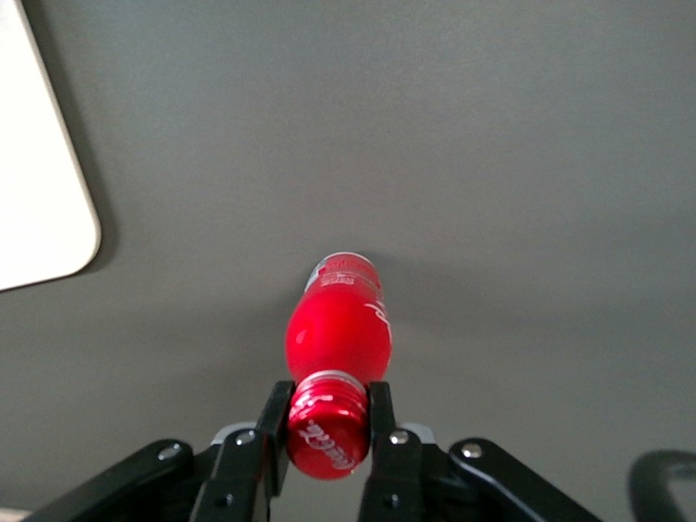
What's the 3D distance pixel (63, 377) to pixel (583, 432)? Answer: 17.1 inches
Tell me how far into the scene pixel (481, 313) sits, measured from the camera. Answer: 13.0 inches
So how far away from us is pixel (583, 432) in this picture? Answer: 13.8 inches
Say how much deeper pixel (113, 445) sits than pixel (66, 109). Answer: 2.2 inches
What's the camera's distance to pixel (2, 339)? Answer: 13.0 inches
Compute the depth of pixel (674, 407) in camera coordinates. Answer: 13.7 inches
Please tell me the depth of pixel (63, 377) as seen from the camera. Answer: 13.3 inches
distance pixel (113, 445) and pixel (2, 339) Answer: 4.8 inches
